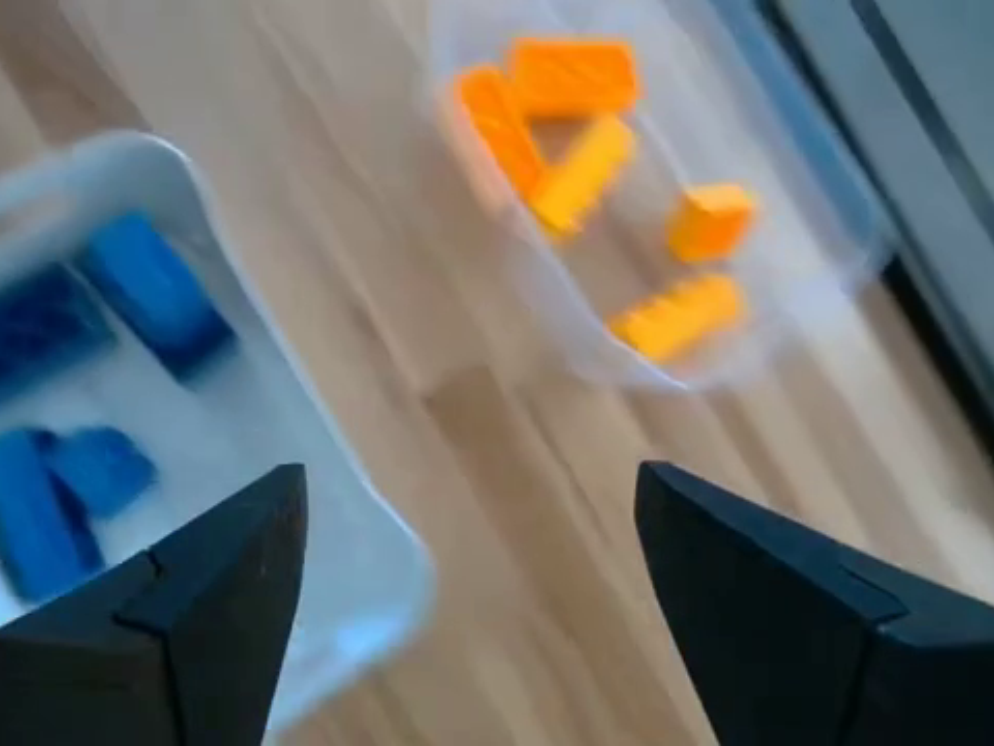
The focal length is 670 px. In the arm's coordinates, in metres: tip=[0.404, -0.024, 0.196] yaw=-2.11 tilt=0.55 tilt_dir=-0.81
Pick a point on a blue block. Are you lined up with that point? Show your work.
Blue block: at (98, 463)
Where the gripper would land: (363, 491)
Error right in the image ≈ -0.105 m
Error up in the image ≈ 0.010 m
Image right, in the arm's axes = (cos(yaw), sin(yaw)) = (cos(-2.11), sin(-2.11)) = (-0.513, -0.858)
Image up, in the arm's axes = (-sin(yaw), cos(yaw)) = (0.858, -0.513)
Move = error right · image right + error up · image up = -0.105 · (-0.513, -0.858) + 0.010 · (0.858, -0.513) = (0.062, 0.085) m
New position = tip + move = (0.404, -0.024) + (0.062, 0.085) = (0.466, 0.061) m
Length of the move = √(0.062² + 0.085²) = 0.105 m
Lined up (within 0.02 m)? 0.105 ≥ 0.02, so no
